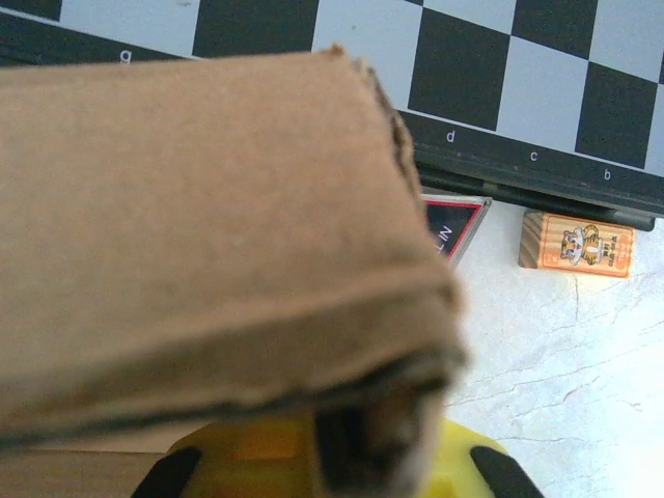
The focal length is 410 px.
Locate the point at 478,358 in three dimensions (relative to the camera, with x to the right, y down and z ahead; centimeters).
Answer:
(8.0, 5.7, 21.3)

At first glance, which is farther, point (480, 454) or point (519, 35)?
point (519, 35)

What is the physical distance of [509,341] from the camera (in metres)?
0.22

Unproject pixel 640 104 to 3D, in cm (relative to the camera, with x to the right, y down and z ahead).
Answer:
(14.1, -6.6, 18.1)

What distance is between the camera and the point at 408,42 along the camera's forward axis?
15.3 cm

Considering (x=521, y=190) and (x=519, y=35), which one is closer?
(x=519, y=35)

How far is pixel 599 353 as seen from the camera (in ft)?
0.76

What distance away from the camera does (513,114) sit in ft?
0.54

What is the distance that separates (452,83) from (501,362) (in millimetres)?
145

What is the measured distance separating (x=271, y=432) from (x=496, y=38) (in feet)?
0.55

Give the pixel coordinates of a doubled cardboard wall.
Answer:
(197, 229)

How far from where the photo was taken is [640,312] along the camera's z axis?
9.39 inches

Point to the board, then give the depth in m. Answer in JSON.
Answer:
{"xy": [498, 63], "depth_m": 0.163}

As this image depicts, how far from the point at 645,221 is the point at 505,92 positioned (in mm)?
135

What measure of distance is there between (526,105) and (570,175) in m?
0.04

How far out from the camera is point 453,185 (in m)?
0.20

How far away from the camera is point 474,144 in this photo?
0.16 m

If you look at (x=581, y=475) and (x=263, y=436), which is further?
(x=581, y=475)

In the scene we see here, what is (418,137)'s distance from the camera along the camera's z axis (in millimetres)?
156
